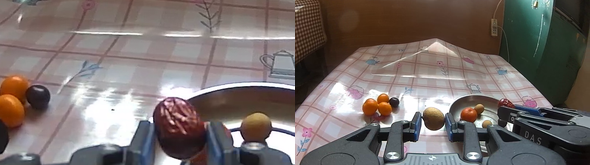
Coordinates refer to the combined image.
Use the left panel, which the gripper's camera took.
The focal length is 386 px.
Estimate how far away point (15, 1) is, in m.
0.546
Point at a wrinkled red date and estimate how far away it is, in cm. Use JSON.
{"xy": [178, 126], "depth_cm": 13.4}
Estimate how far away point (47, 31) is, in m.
0.482
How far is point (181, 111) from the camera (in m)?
0.139
